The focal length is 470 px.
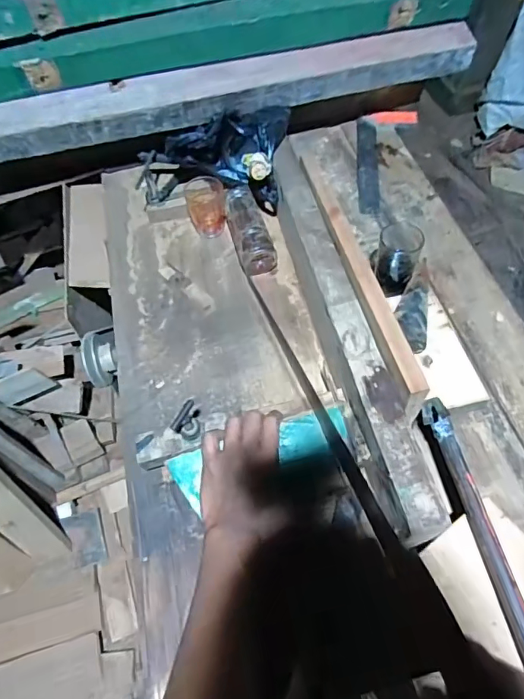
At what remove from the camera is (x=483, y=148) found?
2.048m

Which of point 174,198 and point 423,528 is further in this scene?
point 174,198

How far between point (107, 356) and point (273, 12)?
68.8cm

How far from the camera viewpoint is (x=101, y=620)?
4.053ft

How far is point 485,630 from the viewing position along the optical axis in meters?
0.461

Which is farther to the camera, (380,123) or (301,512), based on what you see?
(380,123)

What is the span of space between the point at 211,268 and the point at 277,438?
37.0 centimetres

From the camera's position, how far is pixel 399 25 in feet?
2.742

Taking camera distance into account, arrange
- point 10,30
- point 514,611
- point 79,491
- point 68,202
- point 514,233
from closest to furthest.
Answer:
point 514,611 < point 10,30 < point 68,202 < point 79,491 < point 514,233

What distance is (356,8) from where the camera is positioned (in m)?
0.815

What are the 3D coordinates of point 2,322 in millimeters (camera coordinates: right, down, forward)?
(-748, -78, 1349)

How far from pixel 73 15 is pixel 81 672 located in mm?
1434

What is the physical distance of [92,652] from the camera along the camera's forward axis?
118.7 centimetres

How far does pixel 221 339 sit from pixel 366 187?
1.379 feet

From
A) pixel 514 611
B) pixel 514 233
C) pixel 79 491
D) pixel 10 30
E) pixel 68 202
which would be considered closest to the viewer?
pixel 514 611

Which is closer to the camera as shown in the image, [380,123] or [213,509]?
[213,509]

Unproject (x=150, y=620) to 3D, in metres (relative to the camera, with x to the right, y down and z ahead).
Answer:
(-0.127, 0.308, 0.534)

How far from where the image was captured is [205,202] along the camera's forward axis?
808 mm

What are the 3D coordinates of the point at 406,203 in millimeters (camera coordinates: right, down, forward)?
(267, -269, 865)

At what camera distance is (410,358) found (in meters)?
0.537

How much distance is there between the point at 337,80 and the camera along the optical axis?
0.856 meters

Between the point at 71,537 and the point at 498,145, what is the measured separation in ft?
7.244

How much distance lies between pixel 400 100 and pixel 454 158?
48.47 inches
